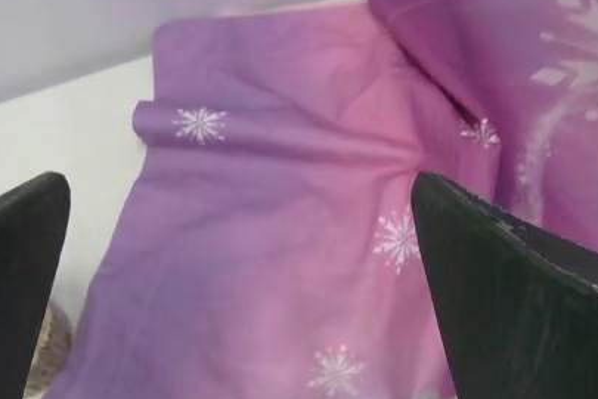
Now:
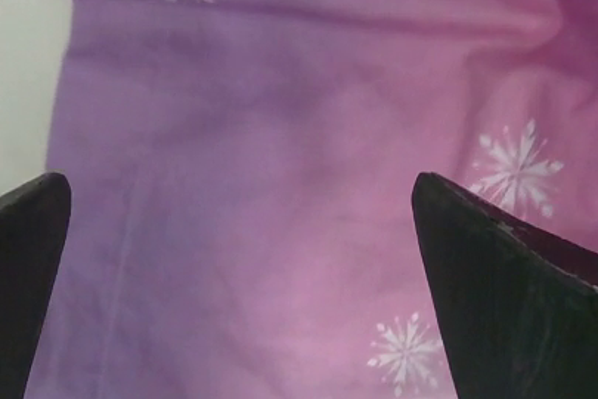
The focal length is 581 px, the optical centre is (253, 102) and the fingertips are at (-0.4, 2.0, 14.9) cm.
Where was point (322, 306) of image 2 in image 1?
[278, 340]
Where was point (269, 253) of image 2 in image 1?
[245, 301]
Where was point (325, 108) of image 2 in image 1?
[287, 209]
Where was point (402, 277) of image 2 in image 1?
[334, 318]
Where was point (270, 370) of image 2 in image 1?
[237, 387]
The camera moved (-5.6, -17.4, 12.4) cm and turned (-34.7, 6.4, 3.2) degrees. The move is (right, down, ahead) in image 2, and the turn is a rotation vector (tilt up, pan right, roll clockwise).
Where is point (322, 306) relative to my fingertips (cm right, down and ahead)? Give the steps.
Same point in image 1: (278, 340)
Lens distortion: small
With the camera's turn undone = (278, 340) rotated by (34.7, -6.4, -3.2) degrees = (214, -26)
Parallax in y = -26 - 306 = -332 px
Pixels from centre = -26 - 102 = -128 px
Depth = (focal length * move down - pixels from centre * move ahead) / parallax = (581 * (-17.4) - (-128) * 12.4) / (-332) = (-10109.4 - (-1587.2)) / (-332) = -8522.2 / (-332) = 25.7 cm
Right of the camera = (x - centre x) * depth / focal length = (322 - 253) * 25.7 / 581 = 3.1 cm
Down from the camera = (y - centre y) * depth / focal length = (306 - 102) * 25.7 / 581 = 9.0 cm
Offset = (right, down, depth) - fingertips = (3.1, 9.0, 25.7) - (-0.4, 2.0, 14.9) = (3.5, 7.0, 10.8) cm
Between the fingers? no
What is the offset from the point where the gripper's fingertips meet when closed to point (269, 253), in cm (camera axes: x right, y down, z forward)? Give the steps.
Same point in image 1: (245, 301)
Lens distortion: small
With the camera's turn undone = (245, 301) rotated by (34.7, -6.4, -3.2) degrees = (179, -60)
Parallax in y = -60 - 253 = -313 px
Pixels from centre = -60 - 102 = -162 px
Depth = (focal length * move down - pixels from centre * move ahead) / parallax = (581 * (-17.4) - (-162) * 12.4) / (-313) = (-10109.4 - (-2008.8)) / (-313) = -8100.6 / (-313) = 25.9 cm
Right of the camera = (x - centre x) * depth / focal length = (269 - 253) * 25.9 / 581 = 0.7 cm
Down from the camera = (y - centre y) * depth / focal length = (253 - 102) * 25.9 / 581 = 6.7 cm
Offset = (right, down, depth) - fingertips = (0.7, 6.7, 25.9) - (-0.4, 2.0, 14.9) = (1.1, 4.7, 11.0) cm
Between the fingers? no
